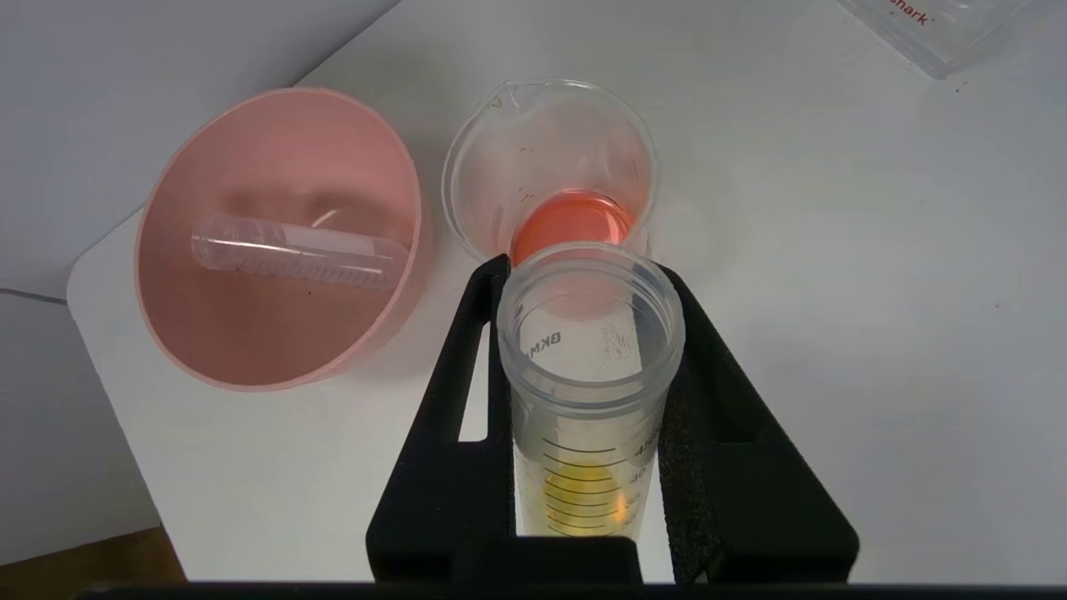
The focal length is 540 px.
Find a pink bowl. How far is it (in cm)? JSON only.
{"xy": [298, 161], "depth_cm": 30.2}
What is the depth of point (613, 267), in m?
0.105
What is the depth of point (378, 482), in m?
0.300
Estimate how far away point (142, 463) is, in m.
0.330
